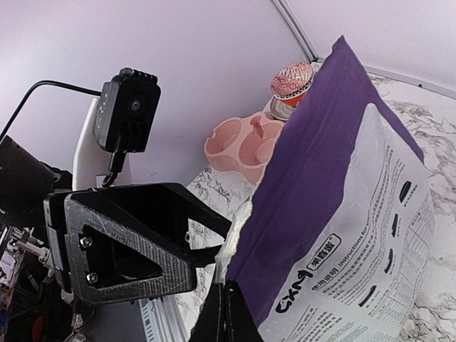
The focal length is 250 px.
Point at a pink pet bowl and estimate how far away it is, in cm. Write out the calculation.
Position in the image: (239, 145)
Edges: (230, 170), (251, 115)
Span in the image = sqrt((251 - 230)^2 + (170 - 115)^2) = 59 px
Real span ≈ 15.1 cm
Depth = focal length * real span / span in the image = 250 * 15.1 / 59 = 64.0 cm
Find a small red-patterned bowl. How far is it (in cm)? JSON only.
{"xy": [290, 85], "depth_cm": 57.2}
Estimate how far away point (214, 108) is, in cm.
70.5
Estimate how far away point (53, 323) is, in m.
1.851
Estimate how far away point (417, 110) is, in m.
0.364
